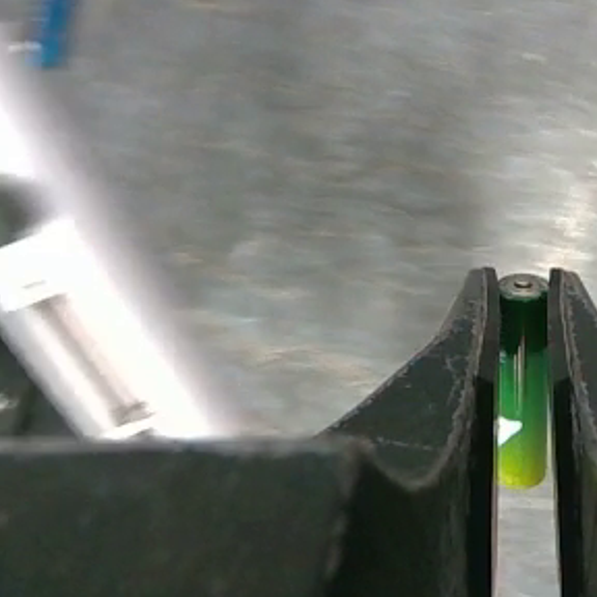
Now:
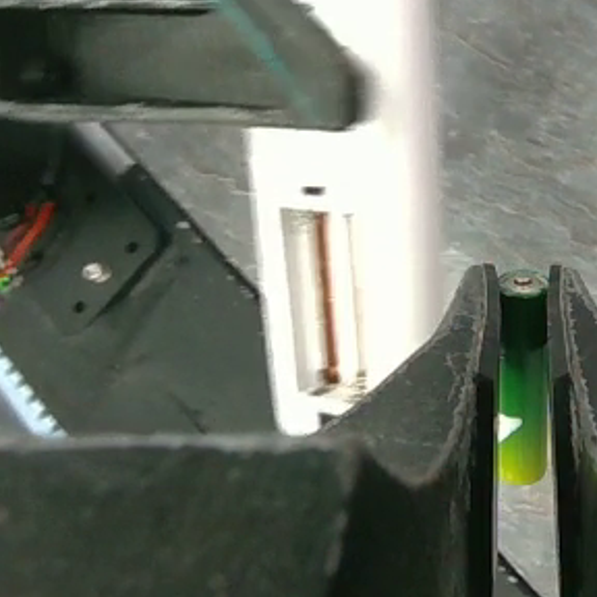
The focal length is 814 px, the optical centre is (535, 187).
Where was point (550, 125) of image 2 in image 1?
[342, 136]
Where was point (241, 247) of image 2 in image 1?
hidden
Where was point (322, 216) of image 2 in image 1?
moved
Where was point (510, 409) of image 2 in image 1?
moved
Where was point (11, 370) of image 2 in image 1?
out of view
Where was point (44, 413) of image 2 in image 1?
hidden
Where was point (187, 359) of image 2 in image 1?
hidden
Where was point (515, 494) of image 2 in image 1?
hidden
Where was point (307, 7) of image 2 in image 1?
out of view
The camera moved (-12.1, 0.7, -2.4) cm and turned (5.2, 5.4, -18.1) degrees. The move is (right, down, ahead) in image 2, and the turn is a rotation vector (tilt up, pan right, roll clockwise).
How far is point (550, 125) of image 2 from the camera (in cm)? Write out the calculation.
Same point in image 1: (342, 136)
Lens distortion: small
Without the rotation = (342, 136) rotated by (-5.2, -5.4, 18.1) degrees = (276, 138)
Shift in x = 276 - 550 = -274 px
Pixels from centre = 276 - 535 = -259 px
Depth = (focal length * move right - pixels from centre * move ahead) / shift = (814 * (-12.1) - (-259) * (-2.4)) / (-274) = (-9849.4 - 621.6) / (-274) = -10471 / (-274) = 38.2 cm
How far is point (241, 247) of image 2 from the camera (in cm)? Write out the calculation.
Same point in image 1: hidden, so can't triangulate
Estimated depth ~ 40.2 cm
